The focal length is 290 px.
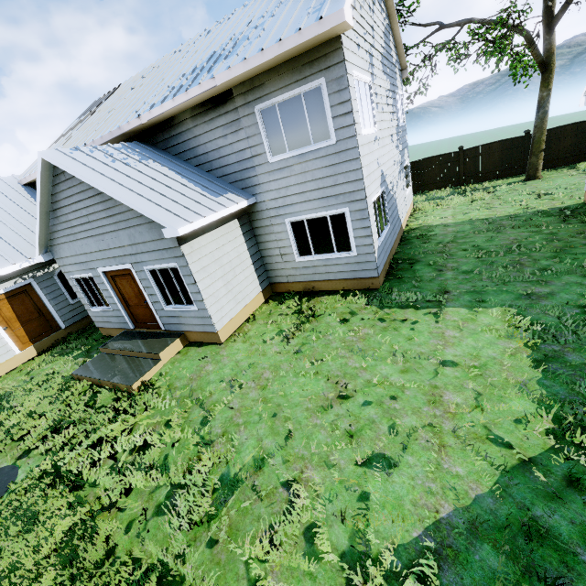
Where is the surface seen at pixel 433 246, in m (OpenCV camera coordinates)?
(5.07, -1.67, 10.57)

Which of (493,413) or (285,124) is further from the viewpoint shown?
(285,124)

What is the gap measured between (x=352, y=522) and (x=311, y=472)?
81 centimetres

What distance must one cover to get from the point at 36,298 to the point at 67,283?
3.97 ft

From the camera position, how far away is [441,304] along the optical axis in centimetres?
721

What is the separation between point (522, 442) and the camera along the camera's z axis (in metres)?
3.88

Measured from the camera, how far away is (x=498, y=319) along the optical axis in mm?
6184

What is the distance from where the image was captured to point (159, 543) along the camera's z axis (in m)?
4.18

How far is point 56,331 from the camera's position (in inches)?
461

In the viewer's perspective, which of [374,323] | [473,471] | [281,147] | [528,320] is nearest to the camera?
[473,471]

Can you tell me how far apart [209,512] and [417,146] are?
2842 inches

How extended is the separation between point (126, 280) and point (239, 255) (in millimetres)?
3451

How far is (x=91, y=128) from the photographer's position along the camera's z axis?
36.6 feet

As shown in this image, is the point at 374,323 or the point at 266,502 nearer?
the point at 266,502

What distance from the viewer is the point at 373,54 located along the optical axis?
880 cm

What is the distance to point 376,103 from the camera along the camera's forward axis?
9070mm

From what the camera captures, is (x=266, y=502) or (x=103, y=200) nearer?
(x=266, y=502)

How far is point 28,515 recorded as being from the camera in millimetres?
4988

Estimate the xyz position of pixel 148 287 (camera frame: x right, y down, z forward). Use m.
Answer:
(-4.14, -0.14, 8.41)

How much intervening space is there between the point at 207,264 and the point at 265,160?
3359mm

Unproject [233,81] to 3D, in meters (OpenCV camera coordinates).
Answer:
(-1.48, -5.23, 7.23)

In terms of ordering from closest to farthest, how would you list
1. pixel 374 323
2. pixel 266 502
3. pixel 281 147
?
pixel 266 502, pixel 374 323, pixel 281 147

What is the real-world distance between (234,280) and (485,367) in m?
6.48
